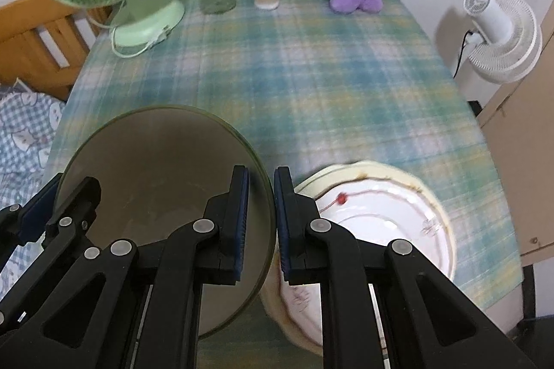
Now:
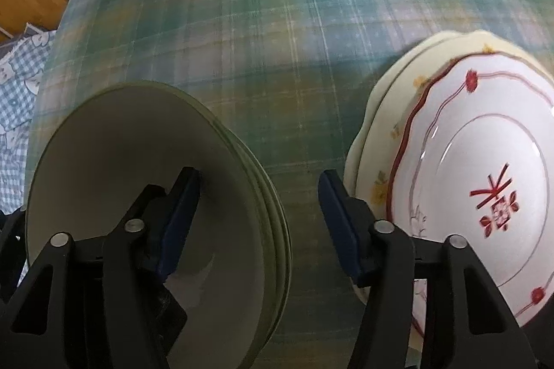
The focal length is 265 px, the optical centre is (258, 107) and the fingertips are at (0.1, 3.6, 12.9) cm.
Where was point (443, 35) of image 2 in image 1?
[333, 167]
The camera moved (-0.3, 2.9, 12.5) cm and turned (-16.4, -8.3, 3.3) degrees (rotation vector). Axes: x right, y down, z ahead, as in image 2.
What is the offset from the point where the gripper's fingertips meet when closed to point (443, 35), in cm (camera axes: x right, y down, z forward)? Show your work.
Match in image 1: (333, 167)
Lens distortion: too large to triangulate
Depth ≈ 13.7 cm
Right of the camera ≈ 12.0 cm
Down from the camera ≈ -4.7 cm
Offset = (right, down, depth) − fingertips = (12.0, -4.7, 13.7) − (0.1, 3.6, 12.9) = (11.9, -8.3, 0.8) cm
Would the fingertips close on that exact spot? no
